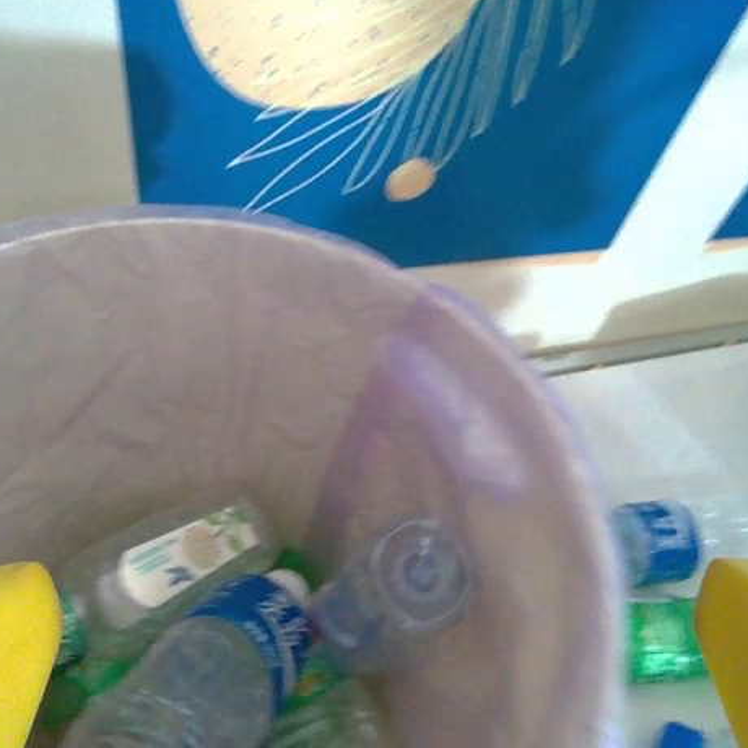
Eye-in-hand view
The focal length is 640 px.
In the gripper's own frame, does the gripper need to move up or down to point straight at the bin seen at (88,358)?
down
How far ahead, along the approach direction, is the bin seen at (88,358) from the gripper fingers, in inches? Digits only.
7.6
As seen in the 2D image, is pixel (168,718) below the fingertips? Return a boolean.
True
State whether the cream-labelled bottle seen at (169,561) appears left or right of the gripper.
left
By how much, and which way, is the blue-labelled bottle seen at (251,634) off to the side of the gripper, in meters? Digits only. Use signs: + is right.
-0.055
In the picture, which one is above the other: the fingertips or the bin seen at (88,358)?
The bin seen at (88,358)
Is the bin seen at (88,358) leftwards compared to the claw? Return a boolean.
True
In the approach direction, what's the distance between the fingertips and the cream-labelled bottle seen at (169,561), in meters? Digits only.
0.186
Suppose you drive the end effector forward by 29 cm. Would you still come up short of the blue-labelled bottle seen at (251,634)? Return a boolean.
False
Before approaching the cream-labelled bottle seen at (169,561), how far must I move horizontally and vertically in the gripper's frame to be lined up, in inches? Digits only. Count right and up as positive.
(-4.2, -6.7)
